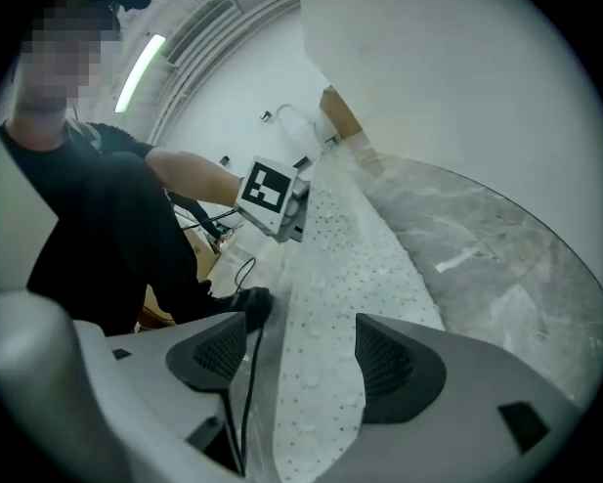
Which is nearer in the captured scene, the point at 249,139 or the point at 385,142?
the point at 385,142

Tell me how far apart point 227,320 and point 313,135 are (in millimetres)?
2078

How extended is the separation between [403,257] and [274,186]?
0.720 feet

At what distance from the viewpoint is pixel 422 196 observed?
264mm

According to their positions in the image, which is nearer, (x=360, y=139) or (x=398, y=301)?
(x=398, y=301)

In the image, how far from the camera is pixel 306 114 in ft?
6.51

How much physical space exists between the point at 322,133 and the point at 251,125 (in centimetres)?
120.7

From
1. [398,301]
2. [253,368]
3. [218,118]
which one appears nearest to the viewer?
[398,301]

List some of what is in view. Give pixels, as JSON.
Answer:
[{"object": "mat", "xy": [349, 278]}]

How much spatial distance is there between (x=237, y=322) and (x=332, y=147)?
90.86 inches

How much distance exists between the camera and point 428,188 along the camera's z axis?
264 mm

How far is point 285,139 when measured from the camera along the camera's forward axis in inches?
86.67

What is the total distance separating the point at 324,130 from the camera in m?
2.12

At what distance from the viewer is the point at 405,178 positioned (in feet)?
1.13

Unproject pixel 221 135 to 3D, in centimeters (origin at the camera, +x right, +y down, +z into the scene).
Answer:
(-142.7, -190.7, 210.1)

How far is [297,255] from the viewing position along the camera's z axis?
41.9 cm

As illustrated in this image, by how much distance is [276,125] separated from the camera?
6.796 ft

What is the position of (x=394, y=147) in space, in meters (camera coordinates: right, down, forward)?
(0.341, -0.344, 0.435)
